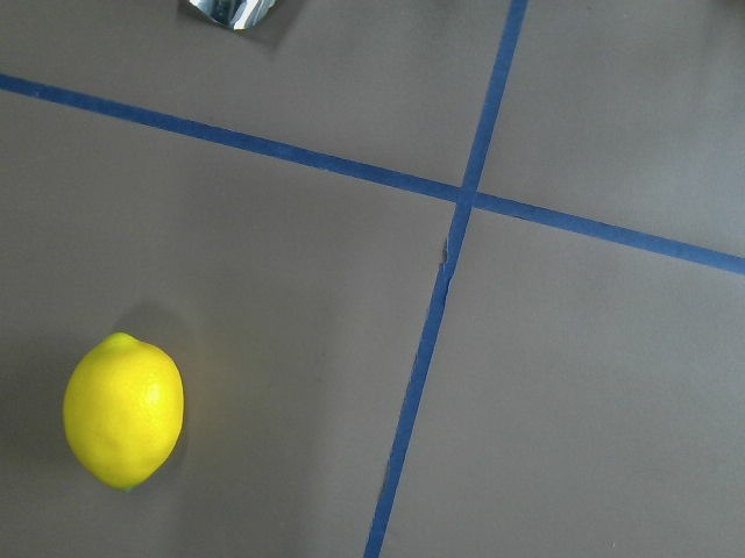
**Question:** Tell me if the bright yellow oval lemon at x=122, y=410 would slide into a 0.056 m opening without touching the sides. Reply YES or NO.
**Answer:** NO

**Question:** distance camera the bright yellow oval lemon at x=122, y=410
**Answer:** 11.7 in

